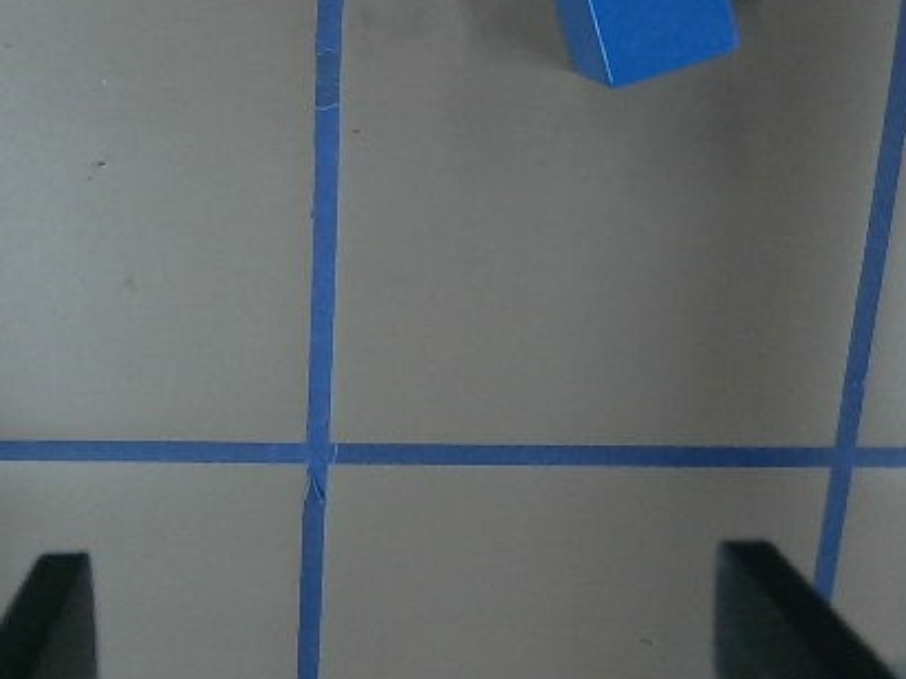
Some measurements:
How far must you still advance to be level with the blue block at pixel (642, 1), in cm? 21.8 cm.
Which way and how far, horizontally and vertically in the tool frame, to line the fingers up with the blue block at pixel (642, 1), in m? Move 0.101 m right and 0.105 m up.
